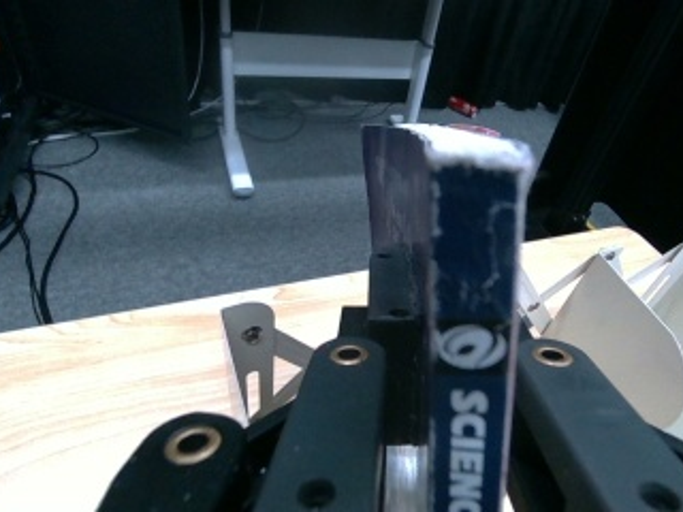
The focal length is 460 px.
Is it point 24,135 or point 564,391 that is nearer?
point 564,391

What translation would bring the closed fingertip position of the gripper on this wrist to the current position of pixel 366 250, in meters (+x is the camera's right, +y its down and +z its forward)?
(0.059, -0.024, 1.307)

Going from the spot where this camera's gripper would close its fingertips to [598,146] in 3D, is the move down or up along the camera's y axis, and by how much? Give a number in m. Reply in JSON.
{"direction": "up", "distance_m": 0.324}

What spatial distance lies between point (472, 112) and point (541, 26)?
0.482 metres

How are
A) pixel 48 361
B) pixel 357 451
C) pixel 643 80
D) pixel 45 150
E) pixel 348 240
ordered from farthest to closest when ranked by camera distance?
pixel 45 150
pixel 348 240
pixel 643 80
pixel 48 361
pixel 357 451

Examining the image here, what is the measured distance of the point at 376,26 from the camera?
5.517ft

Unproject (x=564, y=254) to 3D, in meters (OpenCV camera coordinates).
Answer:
(0.256, -0.001, 0.511)

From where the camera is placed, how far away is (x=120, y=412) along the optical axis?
1.099 ft

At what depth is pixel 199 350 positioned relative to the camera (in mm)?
377

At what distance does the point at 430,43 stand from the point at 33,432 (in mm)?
1699

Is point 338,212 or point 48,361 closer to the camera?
point 48,361

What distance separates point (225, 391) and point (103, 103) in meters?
1.511

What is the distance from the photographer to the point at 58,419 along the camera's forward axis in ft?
1.076

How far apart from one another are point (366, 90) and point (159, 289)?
1375 mm

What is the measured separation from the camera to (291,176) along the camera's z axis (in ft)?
5.431

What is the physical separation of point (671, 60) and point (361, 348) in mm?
1425

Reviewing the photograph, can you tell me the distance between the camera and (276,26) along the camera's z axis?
1608mm

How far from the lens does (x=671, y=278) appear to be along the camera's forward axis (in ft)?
1.087

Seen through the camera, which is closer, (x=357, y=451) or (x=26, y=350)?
(x=357, y=451)

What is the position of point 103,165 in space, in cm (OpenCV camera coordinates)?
(-77.3, -29.7, 157.4)

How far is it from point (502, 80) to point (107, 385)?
7.585 feet

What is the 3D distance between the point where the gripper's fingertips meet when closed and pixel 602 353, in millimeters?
241

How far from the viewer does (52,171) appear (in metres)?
1.518

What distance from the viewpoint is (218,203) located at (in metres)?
1.499

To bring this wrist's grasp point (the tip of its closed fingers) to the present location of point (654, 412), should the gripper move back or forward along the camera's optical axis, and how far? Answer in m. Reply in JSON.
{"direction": "forward", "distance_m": 0.145}

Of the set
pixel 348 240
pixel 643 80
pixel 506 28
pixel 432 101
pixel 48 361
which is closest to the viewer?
pixel 48 361

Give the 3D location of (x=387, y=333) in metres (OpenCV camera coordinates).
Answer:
(0.008, 0.014, 0.084)
